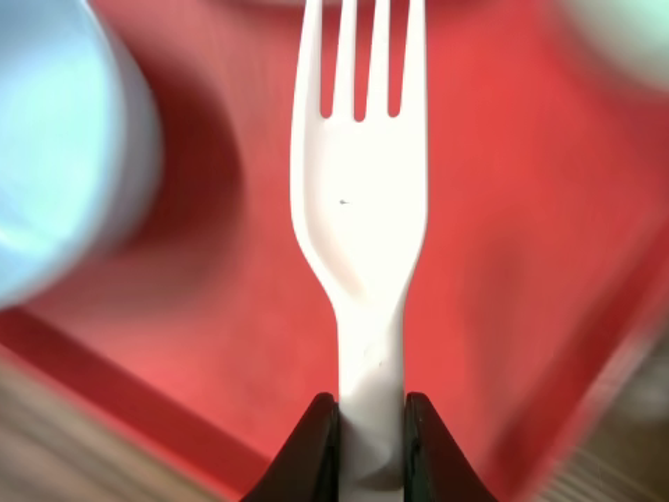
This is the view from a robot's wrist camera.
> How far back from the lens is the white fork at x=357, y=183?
9.0 cm
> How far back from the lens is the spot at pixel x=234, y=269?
17.8 cm
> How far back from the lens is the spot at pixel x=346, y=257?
9.0 cm
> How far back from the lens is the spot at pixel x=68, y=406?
19.6 cm
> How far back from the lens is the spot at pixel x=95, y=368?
18.5 cm
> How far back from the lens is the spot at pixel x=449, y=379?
17.1 cm
